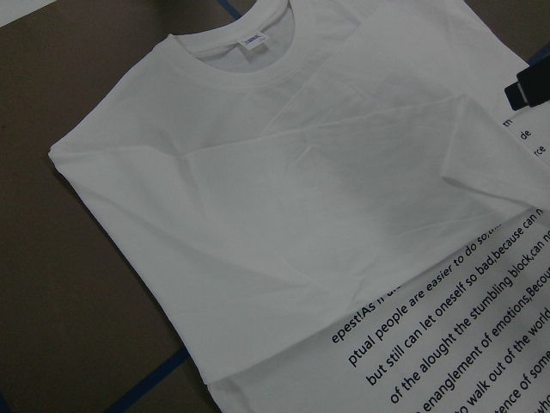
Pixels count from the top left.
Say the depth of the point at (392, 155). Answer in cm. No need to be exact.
42
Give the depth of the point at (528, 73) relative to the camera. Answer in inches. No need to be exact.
10
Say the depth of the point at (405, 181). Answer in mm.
406
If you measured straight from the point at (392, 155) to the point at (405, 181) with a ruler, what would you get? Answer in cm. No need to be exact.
3
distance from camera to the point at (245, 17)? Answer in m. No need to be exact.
0.47
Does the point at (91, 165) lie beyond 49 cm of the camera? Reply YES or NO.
NO
